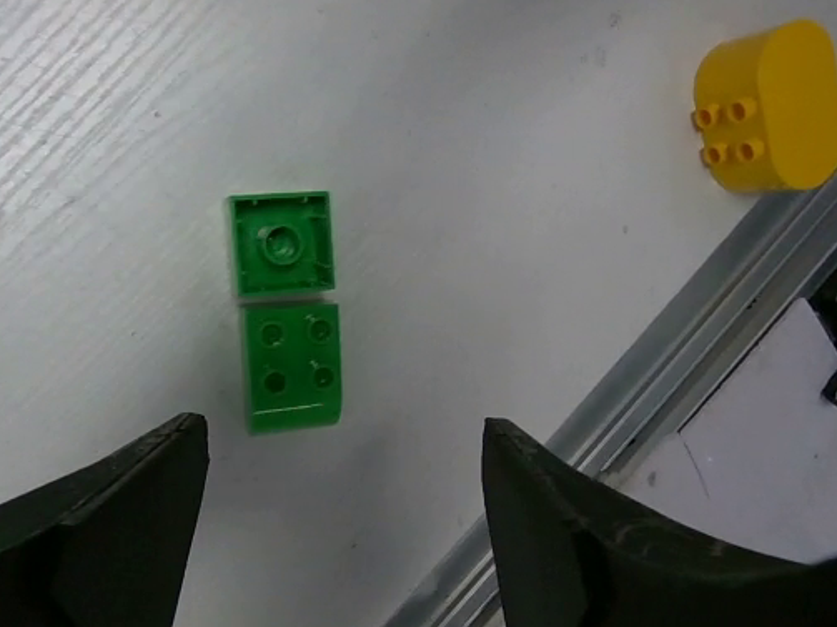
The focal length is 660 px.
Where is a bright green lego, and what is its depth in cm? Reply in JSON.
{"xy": [290, 340], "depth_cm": 21.7}
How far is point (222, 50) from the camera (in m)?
0.210
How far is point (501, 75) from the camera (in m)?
0.241
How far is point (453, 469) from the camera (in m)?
0.268
